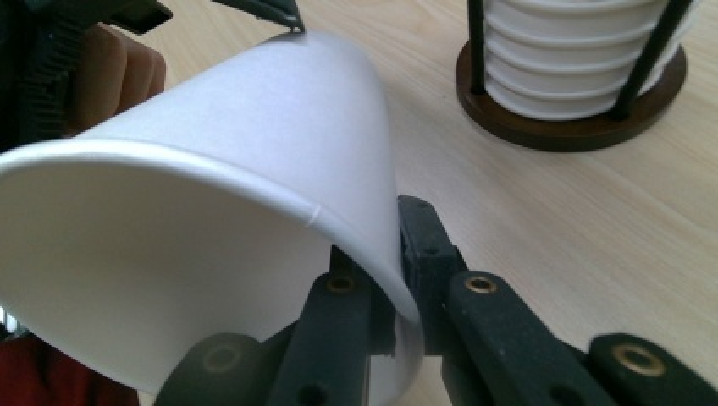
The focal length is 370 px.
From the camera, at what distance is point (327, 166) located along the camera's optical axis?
0.069 m

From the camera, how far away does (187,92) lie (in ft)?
0.248

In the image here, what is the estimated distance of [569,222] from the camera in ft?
0.517

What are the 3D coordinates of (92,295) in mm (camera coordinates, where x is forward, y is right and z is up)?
(99, -72, -25)

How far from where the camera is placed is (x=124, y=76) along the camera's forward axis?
161 millimetres

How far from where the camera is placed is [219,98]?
0.234ft

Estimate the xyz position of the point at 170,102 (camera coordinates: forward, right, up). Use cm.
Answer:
(7.1, -3.6, 1.9)

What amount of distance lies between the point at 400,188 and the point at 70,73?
0.146m

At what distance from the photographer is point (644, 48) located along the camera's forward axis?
0.138 meters

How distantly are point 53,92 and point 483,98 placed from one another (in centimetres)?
18.2

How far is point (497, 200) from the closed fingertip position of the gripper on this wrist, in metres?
0.082

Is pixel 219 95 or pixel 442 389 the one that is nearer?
pixel 219 95

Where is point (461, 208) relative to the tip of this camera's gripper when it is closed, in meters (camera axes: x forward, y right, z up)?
(0.061, 0.040, 0.003)

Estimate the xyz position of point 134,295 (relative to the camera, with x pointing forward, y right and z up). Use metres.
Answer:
(0.112, -0.069, -0.029)

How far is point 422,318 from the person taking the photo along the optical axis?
0.244 ft

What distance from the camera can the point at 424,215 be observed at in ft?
0.309

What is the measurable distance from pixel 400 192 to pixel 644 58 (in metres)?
0.112

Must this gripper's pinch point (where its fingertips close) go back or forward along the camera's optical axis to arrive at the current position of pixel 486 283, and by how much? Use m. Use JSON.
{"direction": "back", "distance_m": 0.043}

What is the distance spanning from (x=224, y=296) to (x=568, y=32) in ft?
0.528

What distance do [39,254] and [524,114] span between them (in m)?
0.187

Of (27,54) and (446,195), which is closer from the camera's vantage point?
(27,54)

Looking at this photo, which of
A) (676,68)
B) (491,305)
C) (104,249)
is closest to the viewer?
(491,305)

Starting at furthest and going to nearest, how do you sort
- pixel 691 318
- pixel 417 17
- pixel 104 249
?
pixel 417 17 → pixel 691 318 → pixel 104 249

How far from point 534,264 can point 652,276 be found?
0.041m

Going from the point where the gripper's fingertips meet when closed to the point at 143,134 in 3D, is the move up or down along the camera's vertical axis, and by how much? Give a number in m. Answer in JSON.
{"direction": "up", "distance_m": 0.017}

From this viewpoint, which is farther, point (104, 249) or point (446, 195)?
point (446, 195)

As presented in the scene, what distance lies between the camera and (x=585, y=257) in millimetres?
148
